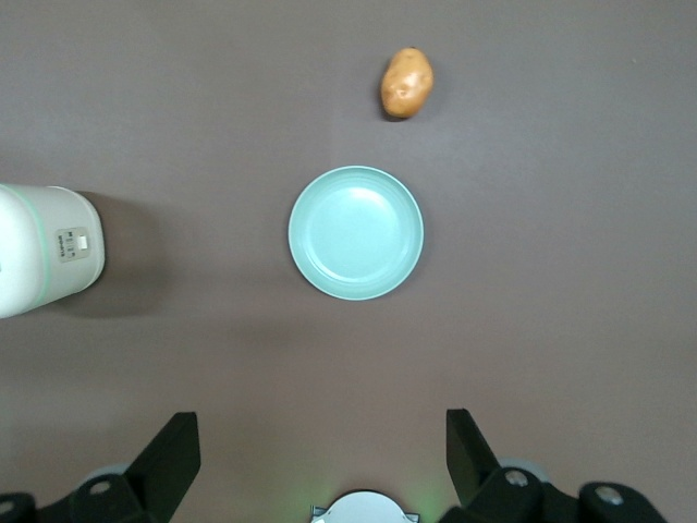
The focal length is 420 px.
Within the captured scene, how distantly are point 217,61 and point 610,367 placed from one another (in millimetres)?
774

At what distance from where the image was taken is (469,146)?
624 millimetres

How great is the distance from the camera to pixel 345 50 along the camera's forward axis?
604mm

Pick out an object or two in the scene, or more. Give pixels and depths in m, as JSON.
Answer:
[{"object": "potato", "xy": [406, 82], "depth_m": 0.557}, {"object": "pale green plate", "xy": [356, 231], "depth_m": 0.635}, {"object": "rice cooker", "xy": [44, 262], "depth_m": 0.500}]

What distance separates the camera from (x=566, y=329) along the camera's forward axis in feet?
2.185

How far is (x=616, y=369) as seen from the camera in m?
0.676

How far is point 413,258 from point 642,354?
16.16 inches

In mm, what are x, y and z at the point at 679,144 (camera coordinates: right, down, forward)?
(488, -177, 622)

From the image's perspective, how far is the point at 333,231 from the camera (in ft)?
2.084

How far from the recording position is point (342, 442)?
69.6cm

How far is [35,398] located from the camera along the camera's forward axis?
2.244ft

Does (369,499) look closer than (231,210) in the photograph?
No

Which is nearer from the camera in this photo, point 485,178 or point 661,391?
point 485,178

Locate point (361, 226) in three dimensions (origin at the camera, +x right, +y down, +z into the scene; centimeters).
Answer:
(1.1, -5.5, 63.4)

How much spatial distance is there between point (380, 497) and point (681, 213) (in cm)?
65.8

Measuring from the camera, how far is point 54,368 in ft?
2.220

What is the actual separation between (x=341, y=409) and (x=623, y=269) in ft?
1.638
